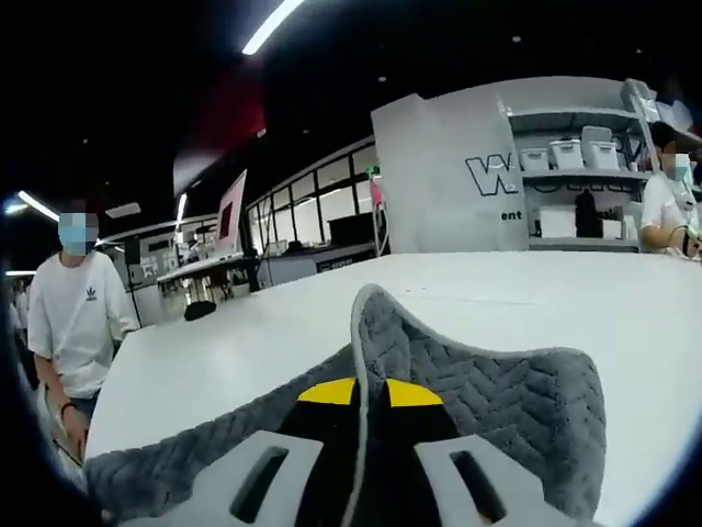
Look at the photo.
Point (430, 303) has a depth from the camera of 38.3 centimetres.
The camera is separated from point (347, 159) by 384.6 centimetres.
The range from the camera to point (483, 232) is 100.0 centimetres.
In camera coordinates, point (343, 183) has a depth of 398.9 centimetres.
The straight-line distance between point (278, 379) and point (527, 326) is 29.7 centimetres.
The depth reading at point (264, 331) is 35.6 centimetres.
